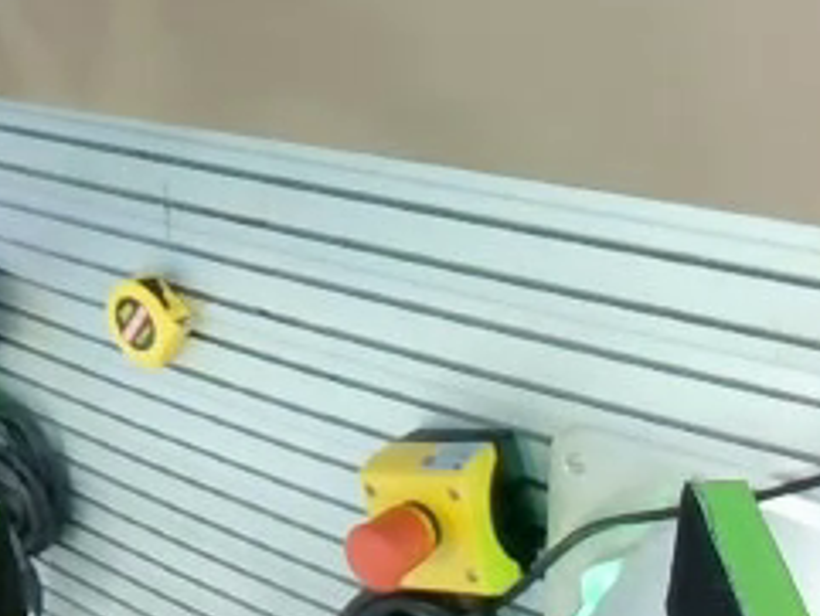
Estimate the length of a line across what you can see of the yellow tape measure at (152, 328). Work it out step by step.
Physical span: about 6.2 cm
Opposite edges: (129, 281), (170, 363)
Apparent span = sqrt((170 - 129)^2 + (363 - 281)^2) = 92 px
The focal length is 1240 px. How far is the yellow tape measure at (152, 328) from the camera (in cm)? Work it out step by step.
Depth = focal length * physical span / apparent span = 1240 * 6.2 / 92 = 83.6 cm
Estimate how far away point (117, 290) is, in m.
0.830
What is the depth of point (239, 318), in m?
0.795
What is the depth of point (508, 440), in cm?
67.2
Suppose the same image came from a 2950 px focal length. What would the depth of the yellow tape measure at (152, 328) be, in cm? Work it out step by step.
Depth = focal length * physical span / apparent span = 2950 * 6.2 / 92 = 198.8 cm
